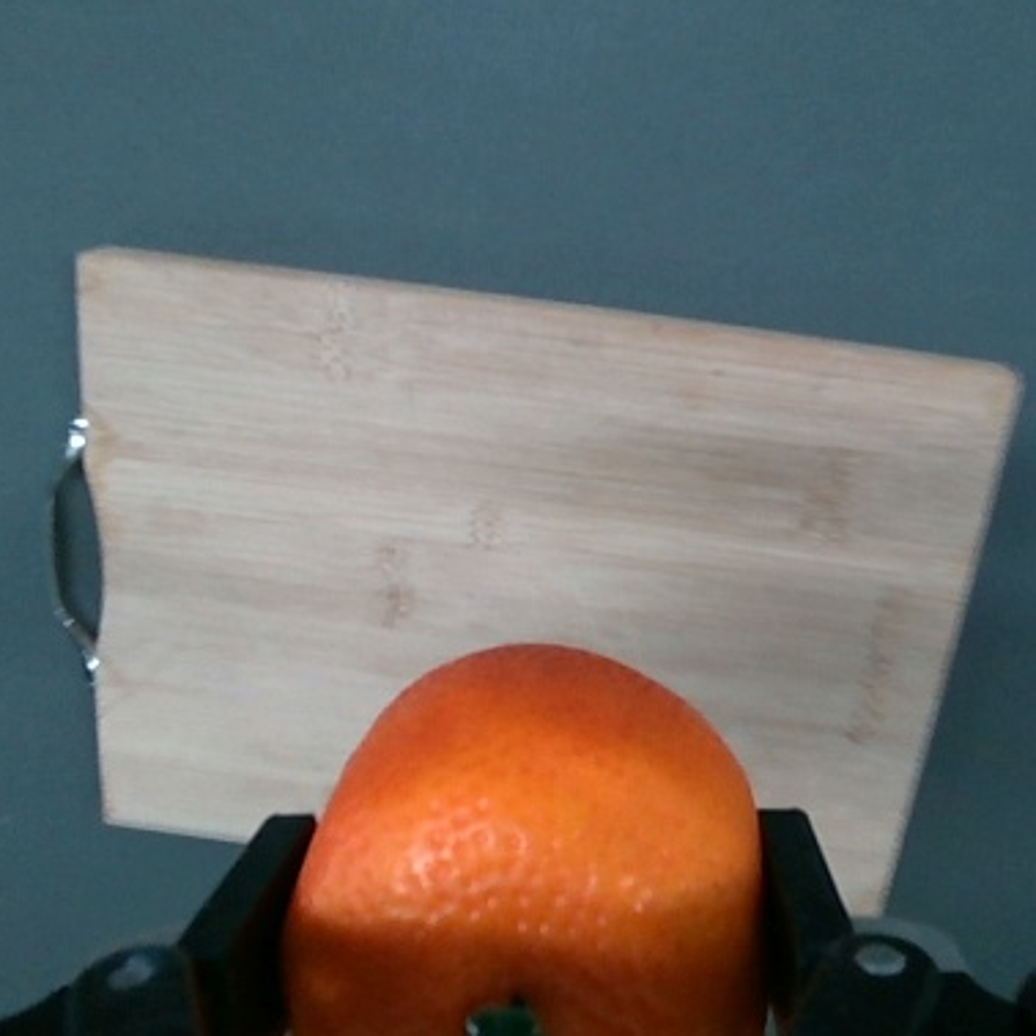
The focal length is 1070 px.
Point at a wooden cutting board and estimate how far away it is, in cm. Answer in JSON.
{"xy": [357, 483], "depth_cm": 39.4}
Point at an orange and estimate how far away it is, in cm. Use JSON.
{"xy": [522, 963], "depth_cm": 12.6}
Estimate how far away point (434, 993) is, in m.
0.126
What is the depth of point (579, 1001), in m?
0.126
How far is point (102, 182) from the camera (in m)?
0.371
